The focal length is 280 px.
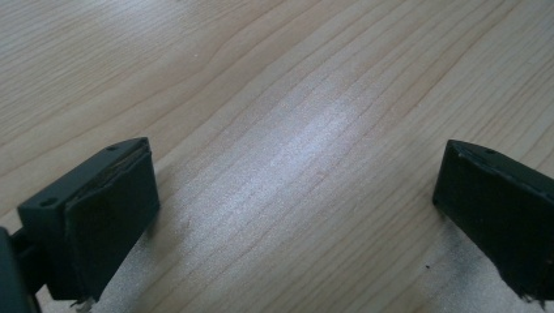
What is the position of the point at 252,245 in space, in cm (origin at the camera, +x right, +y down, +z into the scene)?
(-0.8, 2.9, 9.3)

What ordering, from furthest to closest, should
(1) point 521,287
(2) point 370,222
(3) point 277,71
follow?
(3) point 277,71, (2) point 370,222, (1) point 521,287

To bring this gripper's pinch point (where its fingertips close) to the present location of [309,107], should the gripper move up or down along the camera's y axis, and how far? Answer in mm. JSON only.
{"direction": "up", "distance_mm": 21}

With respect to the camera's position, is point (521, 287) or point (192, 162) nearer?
point (521, 287)

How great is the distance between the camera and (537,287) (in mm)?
59

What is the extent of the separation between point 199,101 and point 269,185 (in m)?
0.045

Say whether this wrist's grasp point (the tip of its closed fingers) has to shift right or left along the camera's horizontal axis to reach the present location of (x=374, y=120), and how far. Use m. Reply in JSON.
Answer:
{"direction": "right", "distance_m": 0.028}

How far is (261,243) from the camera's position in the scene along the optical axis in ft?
0.305

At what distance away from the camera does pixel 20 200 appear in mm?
96

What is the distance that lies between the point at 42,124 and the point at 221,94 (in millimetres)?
68

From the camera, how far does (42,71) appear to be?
116mm

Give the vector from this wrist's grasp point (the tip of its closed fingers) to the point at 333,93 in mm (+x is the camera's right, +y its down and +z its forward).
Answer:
(13, -28, 4)

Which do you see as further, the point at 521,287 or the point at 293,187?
the point at 293,187

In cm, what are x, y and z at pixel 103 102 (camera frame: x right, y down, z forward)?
(-6.8, -2.1, 11.1)

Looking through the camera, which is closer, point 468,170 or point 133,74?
point 468,170

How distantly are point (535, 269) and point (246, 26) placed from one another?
0.127 meters

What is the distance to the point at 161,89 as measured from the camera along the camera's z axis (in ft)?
0.374

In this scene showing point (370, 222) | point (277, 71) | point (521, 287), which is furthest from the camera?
point (277, 71)

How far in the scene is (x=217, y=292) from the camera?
0.287ft

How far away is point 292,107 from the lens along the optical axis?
11.2 cm

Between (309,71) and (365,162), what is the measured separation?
0.045 metres

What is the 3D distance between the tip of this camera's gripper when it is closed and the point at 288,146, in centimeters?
1.0

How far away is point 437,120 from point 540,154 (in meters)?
0.040

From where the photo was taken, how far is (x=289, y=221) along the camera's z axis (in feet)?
0.315

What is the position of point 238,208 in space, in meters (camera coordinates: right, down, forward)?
(-0.013, 0.018, 0.097)

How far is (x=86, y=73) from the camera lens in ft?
0.380

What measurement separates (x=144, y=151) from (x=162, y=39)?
68 mm
